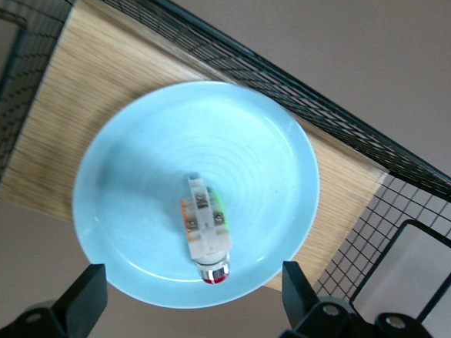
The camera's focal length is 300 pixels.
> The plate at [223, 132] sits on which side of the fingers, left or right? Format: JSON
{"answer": "right"}
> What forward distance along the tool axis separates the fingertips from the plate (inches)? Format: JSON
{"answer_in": 2.7}
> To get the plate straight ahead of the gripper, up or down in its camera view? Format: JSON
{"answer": "up"}
